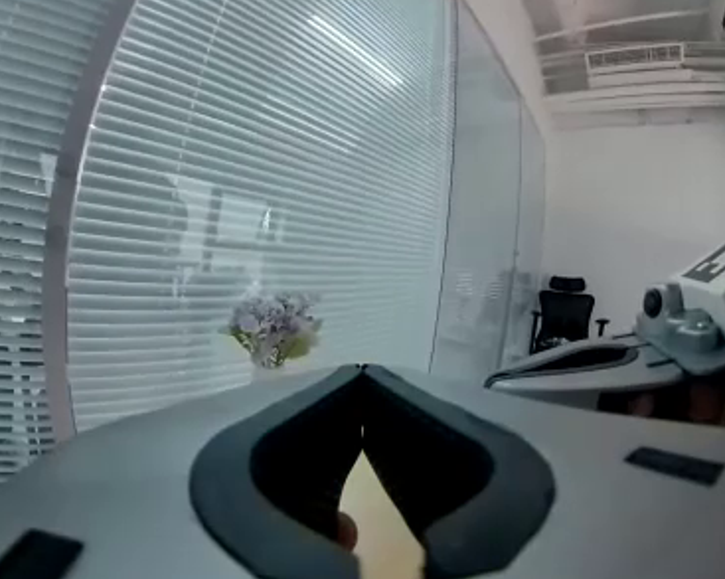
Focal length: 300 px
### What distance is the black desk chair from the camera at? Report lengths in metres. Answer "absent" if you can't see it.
2.38 m

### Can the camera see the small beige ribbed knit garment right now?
no

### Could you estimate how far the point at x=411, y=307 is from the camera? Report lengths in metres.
1.00 m

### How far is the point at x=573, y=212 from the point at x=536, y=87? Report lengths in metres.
1.22 m

